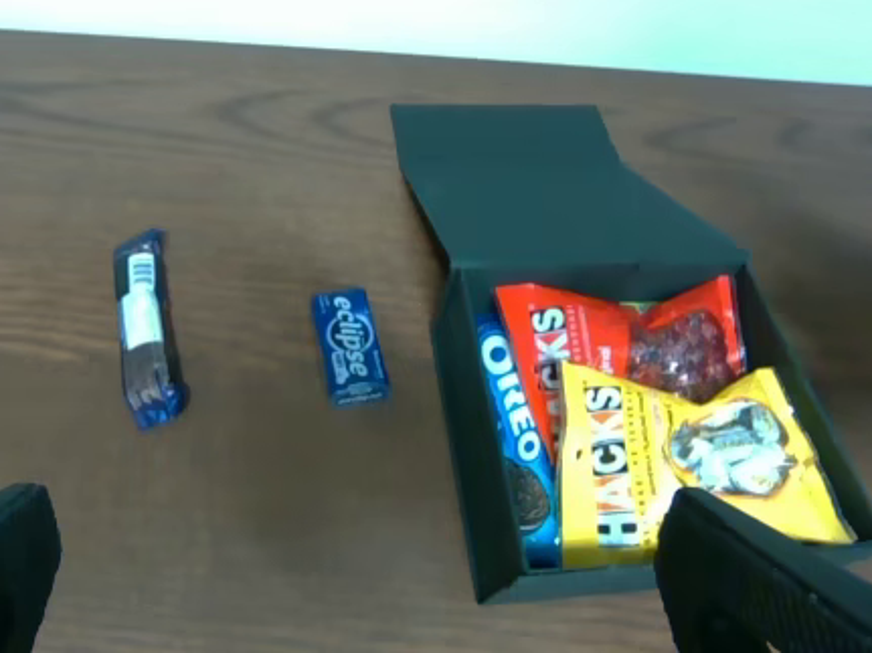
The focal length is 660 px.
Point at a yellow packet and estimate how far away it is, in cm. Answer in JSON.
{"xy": [652, 443], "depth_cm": 35.9}
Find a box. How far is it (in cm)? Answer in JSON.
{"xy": [543, 217], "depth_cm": 47.6}
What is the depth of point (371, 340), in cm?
43.4
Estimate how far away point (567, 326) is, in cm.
40.3
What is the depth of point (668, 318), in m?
0.419
